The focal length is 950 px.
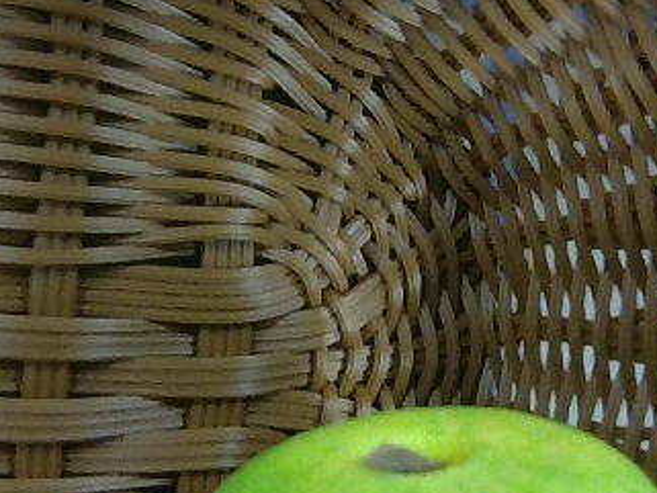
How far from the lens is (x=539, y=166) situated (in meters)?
0.193

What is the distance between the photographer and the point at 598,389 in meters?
0.195

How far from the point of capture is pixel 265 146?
192mm

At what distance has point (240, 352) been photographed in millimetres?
197

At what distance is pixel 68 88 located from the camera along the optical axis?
0.181 m

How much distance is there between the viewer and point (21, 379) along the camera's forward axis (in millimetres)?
185

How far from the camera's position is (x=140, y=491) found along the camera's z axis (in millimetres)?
195

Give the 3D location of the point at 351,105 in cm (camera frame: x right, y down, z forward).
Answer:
(0.5, -3.0, 19.9)

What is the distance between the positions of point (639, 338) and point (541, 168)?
4.0 cm

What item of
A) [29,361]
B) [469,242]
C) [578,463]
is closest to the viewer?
[578,463]

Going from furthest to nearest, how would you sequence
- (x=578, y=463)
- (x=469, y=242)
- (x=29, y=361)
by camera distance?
(x=469, y=242)
(x=29, y=361)
(x=578, y=463)

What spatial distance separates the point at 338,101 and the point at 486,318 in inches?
2.33

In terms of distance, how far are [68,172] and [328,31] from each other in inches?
2.35

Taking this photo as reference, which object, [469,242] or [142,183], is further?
[469,242]

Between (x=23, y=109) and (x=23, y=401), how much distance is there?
56 millimetres

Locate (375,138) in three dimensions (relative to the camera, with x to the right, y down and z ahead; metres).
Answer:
(0.010, -0.023, 0.202)

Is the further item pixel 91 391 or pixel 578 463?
pixel 91 391

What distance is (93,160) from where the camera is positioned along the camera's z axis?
18.3 cm

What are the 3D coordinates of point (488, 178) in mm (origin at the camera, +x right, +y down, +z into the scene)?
(35, -15, 204)

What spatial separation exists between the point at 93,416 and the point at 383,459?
0.067 m

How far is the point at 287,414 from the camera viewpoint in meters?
0.202

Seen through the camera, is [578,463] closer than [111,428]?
Yes

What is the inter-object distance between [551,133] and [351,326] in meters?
0.058
